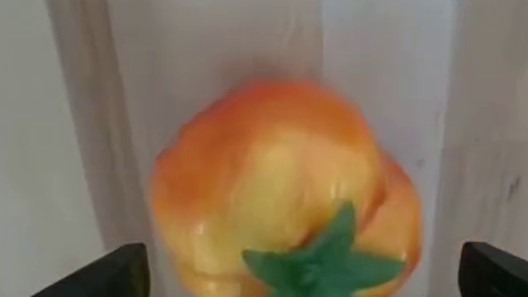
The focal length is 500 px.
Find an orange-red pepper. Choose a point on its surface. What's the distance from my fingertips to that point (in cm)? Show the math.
Where the fingertips would meet: at (305, 270), depth ≈ 10.9 cm
Orange-red pepper: at (285, 199), depth ≈ 12.4 cm
Forward = object depth - fingertip depth = 12.4 - 10.9 = 1.5 cm
Right of the fingertips ≈ -0.4 cm
Down from the fingertips ≈ -1.5 cm
Straight-line distance = √(forward² + right² + down²) = √(1.5² + (-0.4)² + (-1.5)²) = 2.2 cm
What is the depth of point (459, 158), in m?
0.19
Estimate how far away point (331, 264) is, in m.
0.13
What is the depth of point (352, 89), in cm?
17.2
